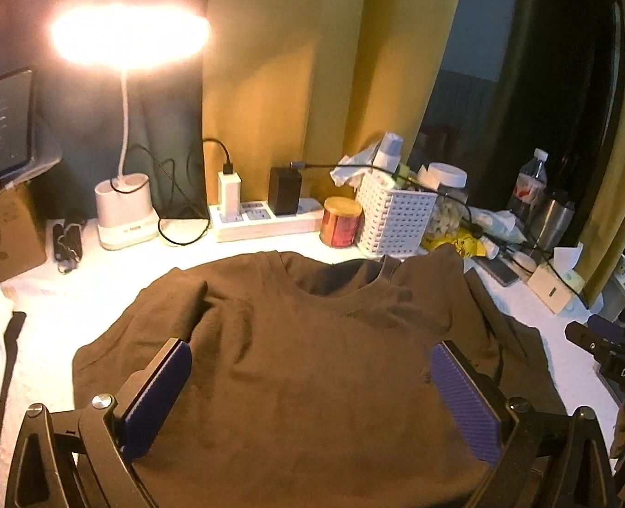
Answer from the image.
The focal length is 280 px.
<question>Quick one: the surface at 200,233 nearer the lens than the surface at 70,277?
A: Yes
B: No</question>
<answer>B</answer>
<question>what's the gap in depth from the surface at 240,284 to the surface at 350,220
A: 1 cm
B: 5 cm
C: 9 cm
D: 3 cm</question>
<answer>C</answer>
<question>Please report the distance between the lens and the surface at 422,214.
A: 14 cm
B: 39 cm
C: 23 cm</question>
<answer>B</answer>
